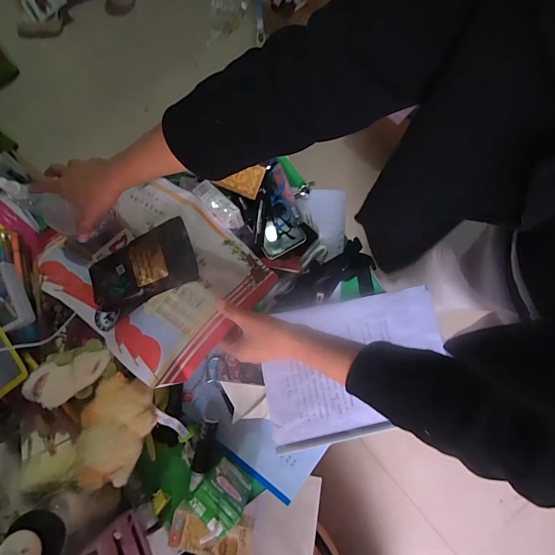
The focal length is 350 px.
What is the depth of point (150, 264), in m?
0.493
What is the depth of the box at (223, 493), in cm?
49.0
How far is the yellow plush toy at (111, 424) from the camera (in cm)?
49.2
